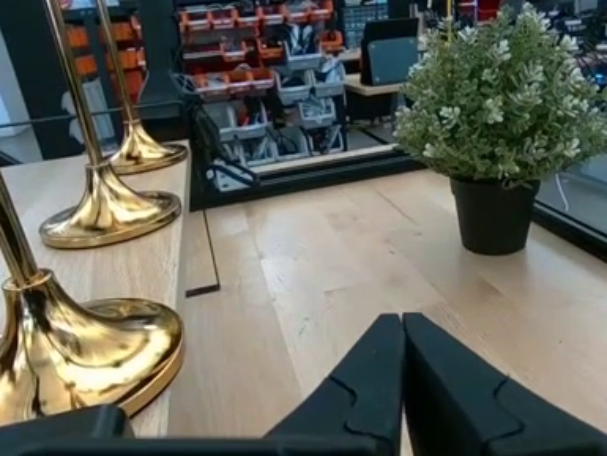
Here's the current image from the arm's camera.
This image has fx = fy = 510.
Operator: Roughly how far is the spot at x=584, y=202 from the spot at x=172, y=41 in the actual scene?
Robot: 110.0in.
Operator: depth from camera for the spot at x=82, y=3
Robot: 106.0in.
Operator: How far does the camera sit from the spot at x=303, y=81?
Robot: 95.6in.
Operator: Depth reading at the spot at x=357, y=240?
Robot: 22.4in.
